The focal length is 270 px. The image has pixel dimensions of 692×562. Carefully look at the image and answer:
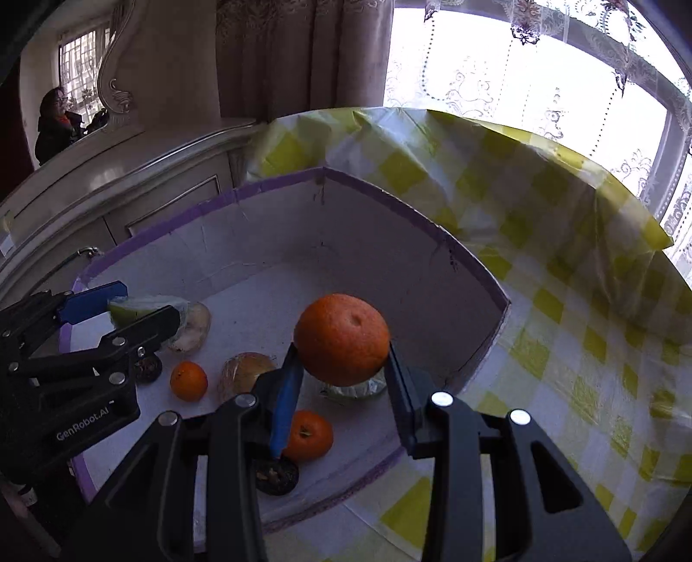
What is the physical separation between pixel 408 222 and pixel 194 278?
0.786ft

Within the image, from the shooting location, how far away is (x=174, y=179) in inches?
15.36

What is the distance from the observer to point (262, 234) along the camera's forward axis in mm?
297

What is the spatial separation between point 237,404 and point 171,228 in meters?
0.223

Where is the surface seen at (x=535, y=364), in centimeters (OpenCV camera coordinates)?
(23.4, 9.7, 25.6)

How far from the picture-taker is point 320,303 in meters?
0.113

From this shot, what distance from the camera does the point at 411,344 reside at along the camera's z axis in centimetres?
26.9

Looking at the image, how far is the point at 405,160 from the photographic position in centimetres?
33.2

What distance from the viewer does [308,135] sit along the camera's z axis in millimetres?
275

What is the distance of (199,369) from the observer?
215mm

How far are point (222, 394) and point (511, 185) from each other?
515 mm

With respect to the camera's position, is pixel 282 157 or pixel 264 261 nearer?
pixel 282 157

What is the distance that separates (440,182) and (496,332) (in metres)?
0.288

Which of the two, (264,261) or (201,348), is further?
(264,261)

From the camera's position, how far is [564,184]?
0.309 m

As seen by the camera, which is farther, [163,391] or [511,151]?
[511,151]

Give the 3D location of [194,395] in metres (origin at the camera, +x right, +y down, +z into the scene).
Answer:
(-0.138, 0.101, 0.202)

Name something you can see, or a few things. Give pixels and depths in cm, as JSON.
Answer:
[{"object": "pale wrapped fruit", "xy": [244, 371], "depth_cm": 21.0}, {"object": "round orange fruit", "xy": [341, 340], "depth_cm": 10.0}, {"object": "stalk", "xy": [306, 433], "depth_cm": 17.5}, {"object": "small orange mandarin", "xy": [189, 381], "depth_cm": 20.0}]
